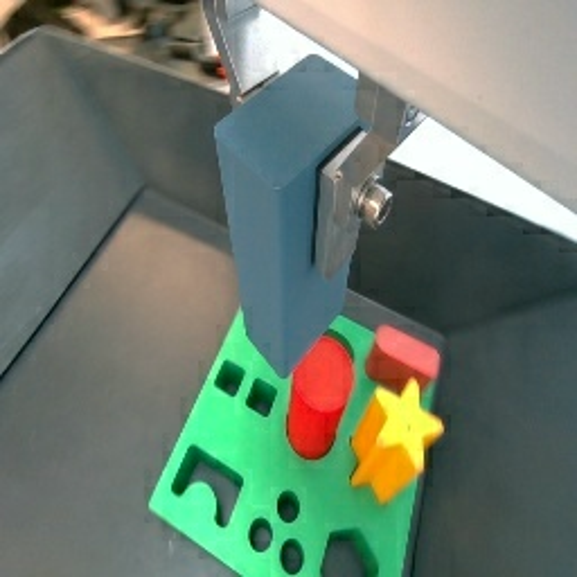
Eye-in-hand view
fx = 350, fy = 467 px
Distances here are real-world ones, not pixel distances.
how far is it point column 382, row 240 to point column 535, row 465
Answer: Looks like 24 cm.
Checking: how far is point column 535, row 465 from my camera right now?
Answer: Maybe 32 cm.
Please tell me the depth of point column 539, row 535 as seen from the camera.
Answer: The depth is 29 cm.
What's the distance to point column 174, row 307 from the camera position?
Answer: I'd estimate 48 cm.
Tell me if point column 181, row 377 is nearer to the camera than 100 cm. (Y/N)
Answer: Y
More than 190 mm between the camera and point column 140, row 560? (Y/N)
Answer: Y
